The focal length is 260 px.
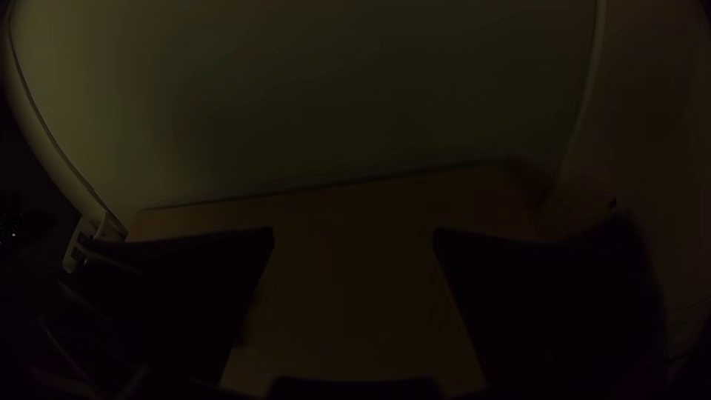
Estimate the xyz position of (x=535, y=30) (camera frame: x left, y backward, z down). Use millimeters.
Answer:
(-346, -338, -264)

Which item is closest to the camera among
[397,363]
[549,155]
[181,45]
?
[397,363]

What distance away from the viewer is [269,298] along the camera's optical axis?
16.43 inches

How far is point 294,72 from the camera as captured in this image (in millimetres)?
425

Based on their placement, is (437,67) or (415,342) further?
(437,67)

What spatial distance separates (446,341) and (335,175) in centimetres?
42.5

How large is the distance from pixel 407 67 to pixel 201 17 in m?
0.39

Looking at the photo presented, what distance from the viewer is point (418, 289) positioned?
378 millimetres

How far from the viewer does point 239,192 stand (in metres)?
0.64

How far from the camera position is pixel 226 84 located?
43.4cm

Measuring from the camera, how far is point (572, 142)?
51.7cm

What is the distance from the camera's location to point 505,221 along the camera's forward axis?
1.367ft

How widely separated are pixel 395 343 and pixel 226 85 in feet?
1.79

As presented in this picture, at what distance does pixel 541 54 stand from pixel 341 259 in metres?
0.57

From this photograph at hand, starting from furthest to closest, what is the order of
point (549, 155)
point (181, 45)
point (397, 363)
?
point (549, 155), point (181, 45), point (397, 363)

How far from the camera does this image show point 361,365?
0.30 m

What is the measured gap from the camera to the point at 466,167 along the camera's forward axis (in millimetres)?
574

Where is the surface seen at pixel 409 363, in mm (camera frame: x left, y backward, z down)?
(-82, -293, 291)

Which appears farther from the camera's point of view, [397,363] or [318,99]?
[318,99]

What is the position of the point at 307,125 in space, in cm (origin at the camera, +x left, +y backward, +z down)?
(9.4, -50.4, -8.8)

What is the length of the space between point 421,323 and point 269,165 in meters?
0.46

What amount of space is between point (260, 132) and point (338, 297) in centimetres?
36.5

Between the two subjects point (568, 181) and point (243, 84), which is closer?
point (243, 84)
